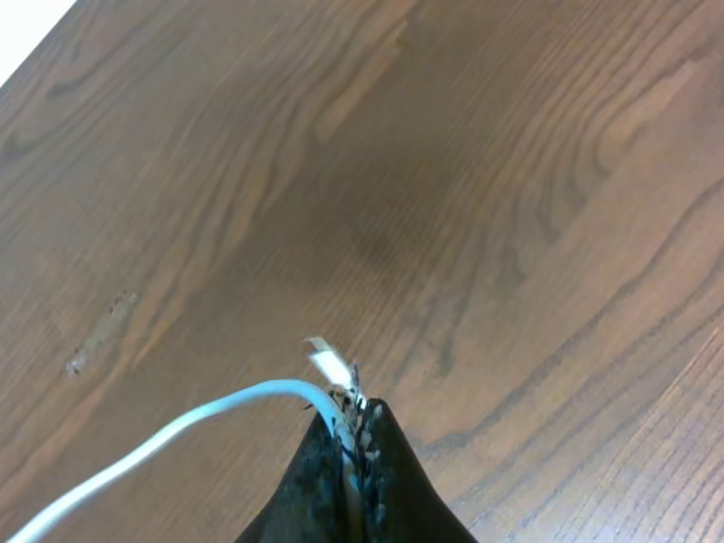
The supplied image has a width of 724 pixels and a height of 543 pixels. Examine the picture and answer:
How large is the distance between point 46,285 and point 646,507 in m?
0.46

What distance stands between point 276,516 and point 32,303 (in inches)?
17.28

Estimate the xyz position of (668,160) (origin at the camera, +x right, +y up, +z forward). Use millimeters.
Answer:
(192, 69, 310)

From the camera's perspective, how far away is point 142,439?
13.67 inches

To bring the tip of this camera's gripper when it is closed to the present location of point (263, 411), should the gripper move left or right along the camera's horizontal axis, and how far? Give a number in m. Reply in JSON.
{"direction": "left", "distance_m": 0.064}

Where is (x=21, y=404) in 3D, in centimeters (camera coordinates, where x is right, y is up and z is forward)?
(-27.4, -10.7, 38.1)

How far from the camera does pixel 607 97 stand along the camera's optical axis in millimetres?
331

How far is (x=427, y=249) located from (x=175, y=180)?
22.0cm

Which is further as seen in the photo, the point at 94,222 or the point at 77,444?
the point at 94,222

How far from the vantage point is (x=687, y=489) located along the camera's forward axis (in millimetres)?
264

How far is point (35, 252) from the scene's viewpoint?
16.52 inches

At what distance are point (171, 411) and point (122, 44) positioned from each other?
353mm

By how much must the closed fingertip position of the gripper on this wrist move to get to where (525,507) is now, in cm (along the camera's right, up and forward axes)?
(9.6, -9.9, 18.5)

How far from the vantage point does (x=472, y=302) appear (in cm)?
31.7

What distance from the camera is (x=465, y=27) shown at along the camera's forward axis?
0.37 meters

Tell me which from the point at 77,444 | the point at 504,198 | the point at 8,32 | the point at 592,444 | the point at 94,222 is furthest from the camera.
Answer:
the point at 8,32

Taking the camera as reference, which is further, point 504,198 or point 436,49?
point 436,49

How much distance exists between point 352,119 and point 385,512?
346 mm

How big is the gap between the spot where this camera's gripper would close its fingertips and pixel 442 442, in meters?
0.22

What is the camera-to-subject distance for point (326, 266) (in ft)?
1.14

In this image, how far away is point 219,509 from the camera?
12.64 inches

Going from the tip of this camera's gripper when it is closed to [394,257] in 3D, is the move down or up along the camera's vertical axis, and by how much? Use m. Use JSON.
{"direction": "up", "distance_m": 0.044}

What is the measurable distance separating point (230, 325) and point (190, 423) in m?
0.07

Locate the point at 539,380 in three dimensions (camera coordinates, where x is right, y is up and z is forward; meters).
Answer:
(0.105, -0.065, 0.296)

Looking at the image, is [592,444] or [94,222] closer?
[592,444]

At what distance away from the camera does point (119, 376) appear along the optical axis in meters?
0.37

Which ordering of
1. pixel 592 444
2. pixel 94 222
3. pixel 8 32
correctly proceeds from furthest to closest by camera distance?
pixel 8 32
pixel 94 222
pixel 592 444
